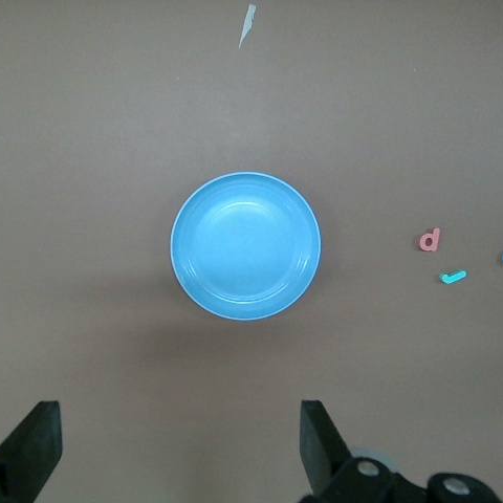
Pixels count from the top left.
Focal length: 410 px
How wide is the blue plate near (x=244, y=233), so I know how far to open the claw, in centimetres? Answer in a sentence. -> The width across the blue plate near (x=244, y=233) works out to 19.6 centimetres.
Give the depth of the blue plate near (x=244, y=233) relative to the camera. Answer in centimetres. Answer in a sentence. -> From where the picture was taken, the blue plate near (x=244, y=233) is about 55.0 centimetres away.
